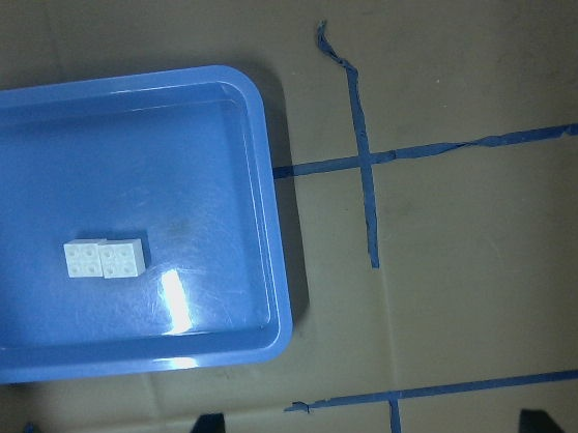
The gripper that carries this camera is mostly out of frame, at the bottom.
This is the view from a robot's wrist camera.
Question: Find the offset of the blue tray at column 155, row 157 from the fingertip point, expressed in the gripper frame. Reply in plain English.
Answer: 17.4 cm left, 10.9 cm up and 29.1 cm forward to get there.

